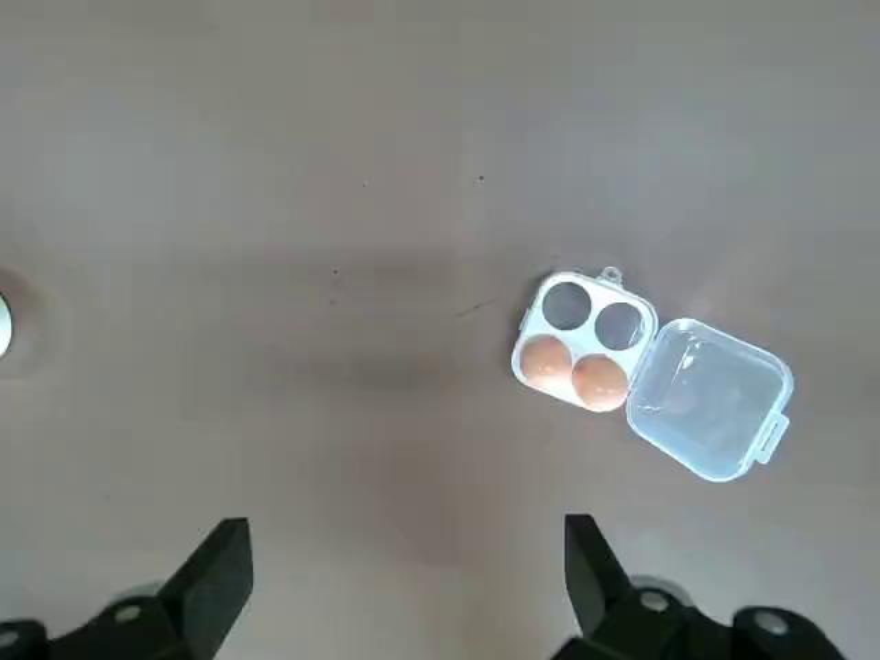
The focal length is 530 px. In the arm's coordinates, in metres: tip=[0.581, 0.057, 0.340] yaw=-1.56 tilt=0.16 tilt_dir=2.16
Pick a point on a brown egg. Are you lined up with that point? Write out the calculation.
Brown egg: pixel (600, 378)
Where the gripper would land: (482, 319)
Gap right in the image ≈ 0.096 m
Gap up in the image ≈ -0.035 m
Image right, in the arm's axes = (cos(yaw), sin(yaw)) = (cos(-1.56), sin(-1.56)) = (0.011, -1.000)
Image up, in the arm's axes = (-sin(yaw), cos(yaw)) = (1.000, 0.011)
Move = gap right · image right + gap up · image up = 0.096 · (0.011, -1.000) + (-0.035) · (1.000, 0.011) = (-0.034, -0.096) m
Goal = tip + move = (0.581, 0.057) + (-0.034, -0.096) = (0.547, -0.039) m
Length of the move = √((-0.034)² + (-0.096)²) = 0.102 m
Lined up (within 0.02 m)? 0.102 ≥ 0.02, so no
